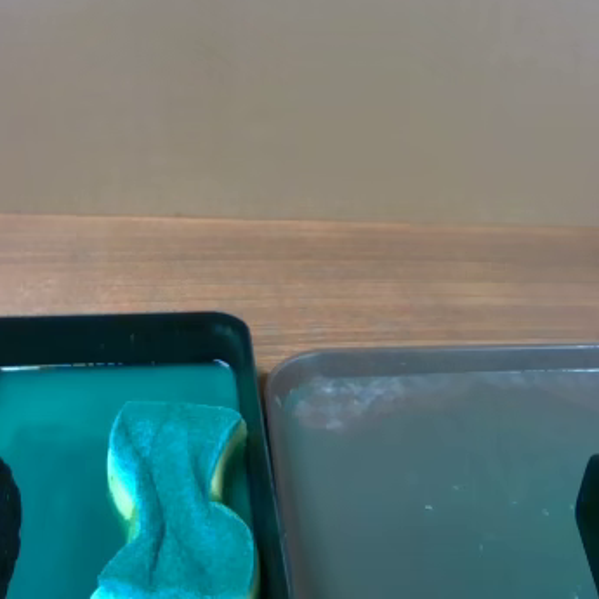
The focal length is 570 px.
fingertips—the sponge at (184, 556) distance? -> roughly 16.4 centimeters
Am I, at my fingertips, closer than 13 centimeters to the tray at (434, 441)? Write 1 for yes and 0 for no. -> 0
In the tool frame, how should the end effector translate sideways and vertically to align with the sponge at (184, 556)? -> left 4.7 centimeters, then down 13.0 centimeters
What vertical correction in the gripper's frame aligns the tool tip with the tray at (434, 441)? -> down 16.1 centimeters
